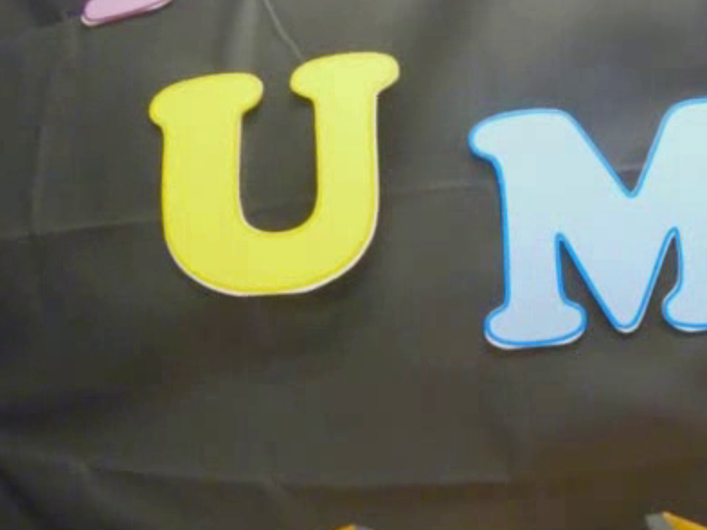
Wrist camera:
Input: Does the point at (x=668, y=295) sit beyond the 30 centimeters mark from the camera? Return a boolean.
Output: True
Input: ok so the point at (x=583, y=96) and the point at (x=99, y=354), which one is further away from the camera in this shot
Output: The point at (x=99, y=354)
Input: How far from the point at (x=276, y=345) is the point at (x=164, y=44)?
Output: 51.4 centimeters
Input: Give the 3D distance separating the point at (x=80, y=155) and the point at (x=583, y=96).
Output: 71.0 centimeters
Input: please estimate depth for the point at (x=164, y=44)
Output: 76.4 centimeters
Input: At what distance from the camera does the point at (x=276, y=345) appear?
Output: 71.6 centimeters
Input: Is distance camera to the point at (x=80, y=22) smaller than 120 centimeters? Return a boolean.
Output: True
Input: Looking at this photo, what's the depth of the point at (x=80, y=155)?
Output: 78.5 centimeters
